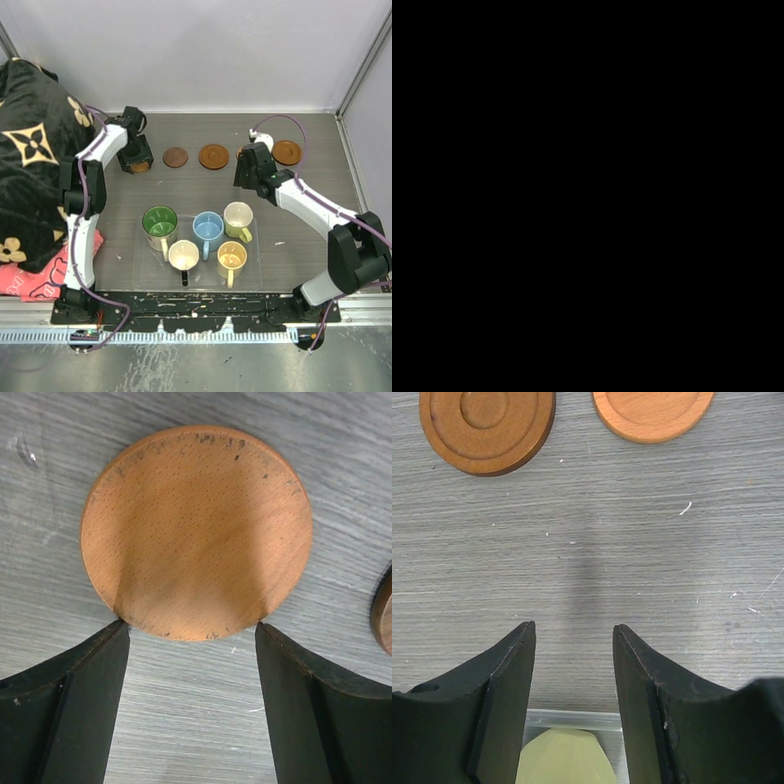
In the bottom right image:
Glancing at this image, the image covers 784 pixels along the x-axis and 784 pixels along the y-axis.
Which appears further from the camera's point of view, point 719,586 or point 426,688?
point 719,586

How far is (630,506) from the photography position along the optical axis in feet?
0.801

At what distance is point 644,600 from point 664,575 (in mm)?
24

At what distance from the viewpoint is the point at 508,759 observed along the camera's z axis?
0.301 feet

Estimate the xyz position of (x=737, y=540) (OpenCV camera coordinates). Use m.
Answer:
(0.108, -0.035, 0.236)

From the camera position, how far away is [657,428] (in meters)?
0.233

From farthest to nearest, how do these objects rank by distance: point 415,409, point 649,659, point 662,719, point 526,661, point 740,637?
point 415,409 > point 740,637 > point 526,661 > point 649,659 > point 662,719

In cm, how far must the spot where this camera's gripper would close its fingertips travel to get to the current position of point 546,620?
11.0

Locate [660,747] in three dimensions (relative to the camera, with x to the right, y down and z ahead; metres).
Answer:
(0.015, 0.032, 0.064)

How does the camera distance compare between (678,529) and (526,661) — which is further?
(678,529)

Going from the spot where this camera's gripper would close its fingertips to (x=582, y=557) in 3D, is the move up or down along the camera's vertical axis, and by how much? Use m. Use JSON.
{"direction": "up", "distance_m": 0.043}

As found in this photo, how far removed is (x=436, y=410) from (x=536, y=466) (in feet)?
0.299

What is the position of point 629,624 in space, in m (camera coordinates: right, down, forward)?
(0.032, 0.029, 0.248)

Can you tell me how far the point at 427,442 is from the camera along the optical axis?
10.32 inches

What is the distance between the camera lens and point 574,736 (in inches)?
9.16

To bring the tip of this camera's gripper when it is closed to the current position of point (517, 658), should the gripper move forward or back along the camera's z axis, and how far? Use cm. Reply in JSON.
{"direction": "back", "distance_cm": 4.5}

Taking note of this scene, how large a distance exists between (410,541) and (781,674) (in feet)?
1.022

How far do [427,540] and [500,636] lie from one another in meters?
0.102

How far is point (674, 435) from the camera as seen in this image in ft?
0.761

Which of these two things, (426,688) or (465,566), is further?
(465,566)

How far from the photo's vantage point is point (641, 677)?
83mm

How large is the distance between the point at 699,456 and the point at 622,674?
190mm

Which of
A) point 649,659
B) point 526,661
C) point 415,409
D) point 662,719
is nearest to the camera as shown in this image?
point 662,719

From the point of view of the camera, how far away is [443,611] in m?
0.267

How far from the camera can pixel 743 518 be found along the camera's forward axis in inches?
9.24

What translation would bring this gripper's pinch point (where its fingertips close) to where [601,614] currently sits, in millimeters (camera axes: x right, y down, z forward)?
(17, 1, 102)

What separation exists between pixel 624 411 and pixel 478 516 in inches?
5.41
